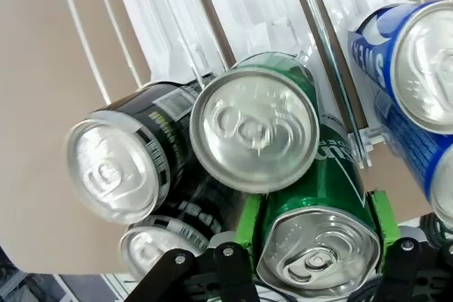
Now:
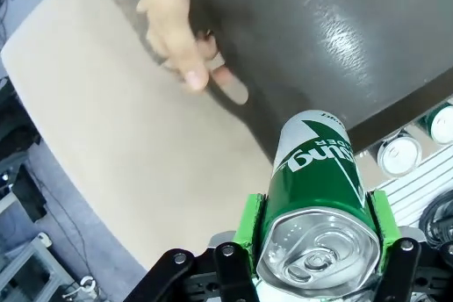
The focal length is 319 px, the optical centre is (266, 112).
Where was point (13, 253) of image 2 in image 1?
out of view
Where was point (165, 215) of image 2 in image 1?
[6, 205]
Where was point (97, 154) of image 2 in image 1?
out of view
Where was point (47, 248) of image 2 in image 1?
hidden
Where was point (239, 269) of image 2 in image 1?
on the gripper
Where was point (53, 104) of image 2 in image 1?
out of view
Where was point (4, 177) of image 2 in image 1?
out of view
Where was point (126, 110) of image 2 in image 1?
out of view
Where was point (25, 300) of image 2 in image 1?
out of view
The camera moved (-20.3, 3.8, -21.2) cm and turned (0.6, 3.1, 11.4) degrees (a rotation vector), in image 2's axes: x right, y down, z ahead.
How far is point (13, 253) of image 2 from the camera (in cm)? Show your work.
Match in image 1: out of view, so can't triangulate
Estimated depth ≈ 160.3 cm
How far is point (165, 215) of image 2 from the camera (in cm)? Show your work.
Match in image 1: (6, 205)
Lens distortion: too large to triangulate
Estimated depth ≈ 55.5 cm
